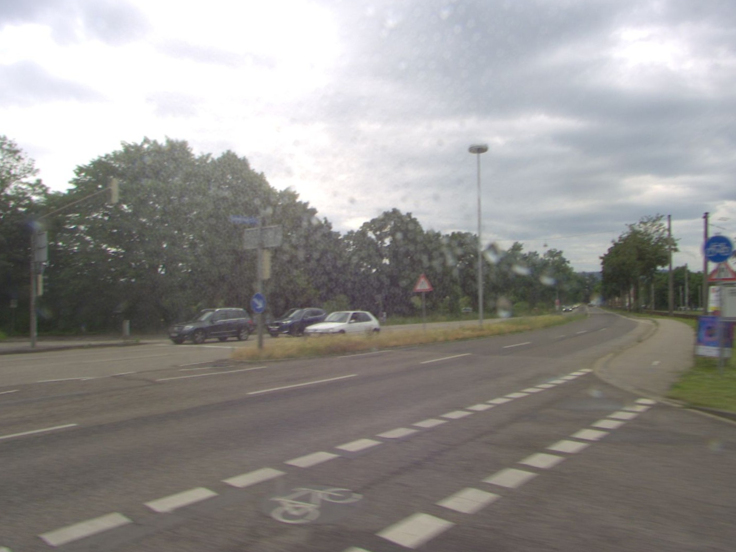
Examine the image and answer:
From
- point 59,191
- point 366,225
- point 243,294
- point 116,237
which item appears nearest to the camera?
point 116,237

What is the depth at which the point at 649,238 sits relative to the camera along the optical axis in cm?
7685

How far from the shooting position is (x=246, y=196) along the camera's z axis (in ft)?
135

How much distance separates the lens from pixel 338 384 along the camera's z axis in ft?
31.0

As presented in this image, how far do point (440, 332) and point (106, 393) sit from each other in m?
16.2

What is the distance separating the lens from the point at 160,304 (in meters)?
39.7

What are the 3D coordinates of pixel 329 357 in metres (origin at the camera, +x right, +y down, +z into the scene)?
(-1.12, 2.25, 14.78)

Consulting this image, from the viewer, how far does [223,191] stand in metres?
41.7

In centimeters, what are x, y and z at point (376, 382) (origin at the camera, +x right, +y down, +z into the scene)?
(15, 194, 976)

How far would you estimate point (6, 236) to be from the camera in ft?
113

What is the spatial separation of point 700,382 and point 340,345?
1034 cm

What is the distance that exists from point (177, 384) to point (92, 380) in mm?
1954

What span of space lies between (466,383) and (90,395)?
256 inches

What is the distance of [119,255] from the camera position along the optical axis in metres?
34.6

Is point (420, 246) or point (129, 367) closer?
point (129, 367)

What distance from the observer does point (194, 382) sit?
9647mm

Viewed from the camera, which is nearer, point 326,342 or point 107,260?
point 326,342

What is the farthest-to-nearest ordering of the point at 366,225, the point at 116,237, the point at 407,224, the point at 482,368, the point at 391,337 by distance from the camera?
the point at 366,225
the point at 407,224
the point at 116,237
the point at 391,337
the point at 482,368

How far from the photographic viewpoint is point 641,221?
250 ft

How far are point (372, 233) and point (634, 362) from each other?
54.5m

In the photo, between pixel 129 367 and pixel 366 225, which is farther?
pixel 366 225

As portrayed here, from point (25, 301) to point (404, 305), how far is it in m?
45.1

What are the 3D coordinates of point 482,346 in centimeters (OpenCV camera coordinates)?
(406, 243, 1842)
